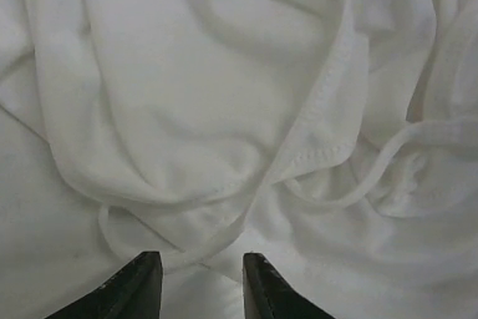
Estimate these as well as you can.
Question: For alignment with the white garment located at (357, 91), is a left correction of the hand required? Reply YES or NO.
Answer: NO

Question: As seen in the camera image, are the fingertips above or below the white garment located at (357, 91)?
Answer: below

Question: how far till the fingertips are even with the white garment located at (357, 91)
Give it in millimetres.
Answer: 39 mm

